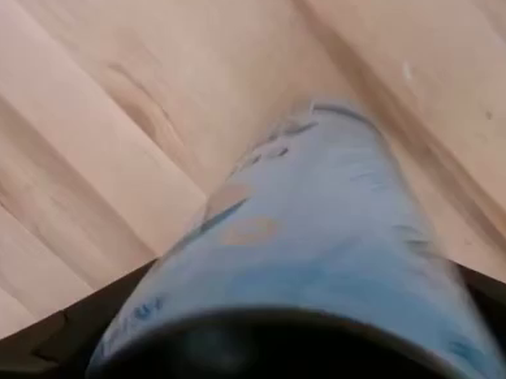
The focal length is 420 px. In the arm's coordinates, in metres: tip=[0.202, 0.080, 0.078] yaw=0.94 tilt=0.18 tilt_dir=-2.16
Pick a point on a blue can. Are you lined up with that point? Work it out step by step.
Blue can: at (254, 258)
Spot straight below the gripper: (321, 173)
Offset right in the image: about -0.004 m
Offset up in the image: about 0.027 m (measured in the arm's xy plane; from this camera angle, the point appears below the landing spot)
Image right, in the arm's axes = (cos(yaw), sin(yaw)) = (cos(0.94), sin(0.94)) = (0.590, 0.808)
Image up, in the arm's axes = (-sin(yaw), cos(yaw)) = (-0.808, 0.590)
Move = offset right * image right + offset up * image up = -0.004 * (0.590, 0.808) + 0.027 * (-0.808, 0.590) = (-0.024, 0.013) m
New position = tip + move = (0.202, 0.080) + (-0.024, 0.013) = (0.178, 0.093) m
Distance to move = sqrt((-0.024)^2 + 0.013^2) = 0.027 m
Lined up (within 0.02 m)? 0.027 >= 0.02, so no
